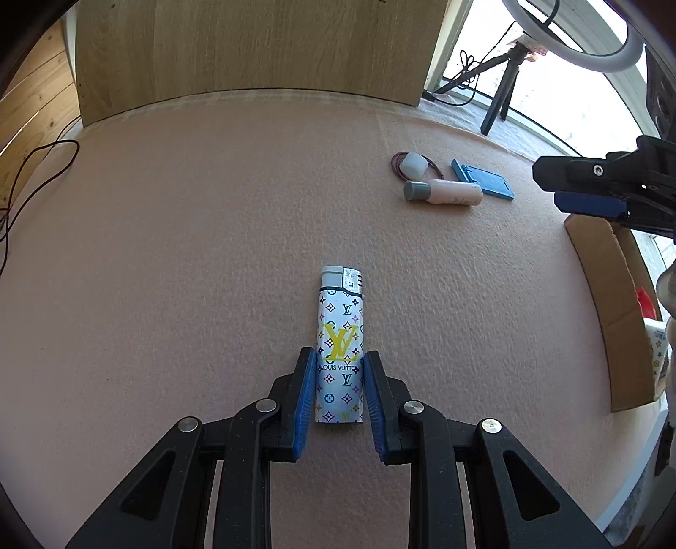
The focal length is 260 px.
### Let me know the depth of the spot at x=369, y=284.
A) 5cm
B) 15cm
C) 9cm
B)

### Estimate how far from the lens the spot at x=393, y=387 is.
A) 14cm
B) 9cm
B)

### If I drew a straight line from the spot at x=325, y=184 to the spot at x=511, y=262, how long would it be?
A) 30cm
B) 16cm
B)

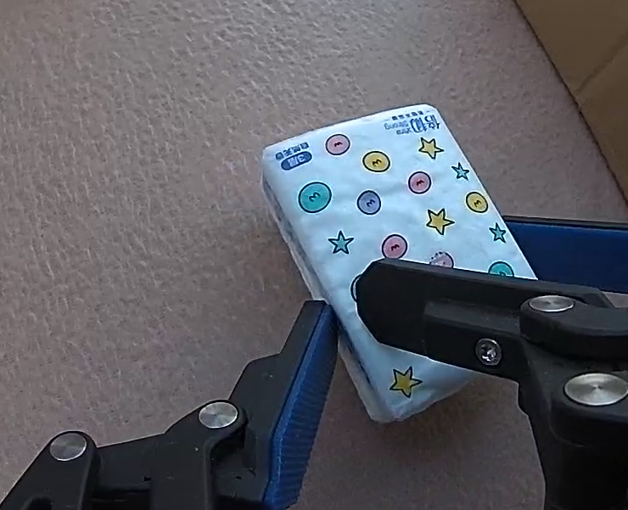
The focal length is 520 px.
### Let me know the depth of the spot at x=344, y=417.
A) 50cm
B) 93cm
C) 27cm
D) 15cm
D)

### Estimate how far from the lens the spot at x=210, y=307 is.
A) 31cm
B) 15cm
B)

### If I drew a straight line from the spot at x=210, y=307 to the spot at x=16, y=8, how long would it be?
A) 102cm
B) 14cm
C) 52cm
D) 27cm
B)

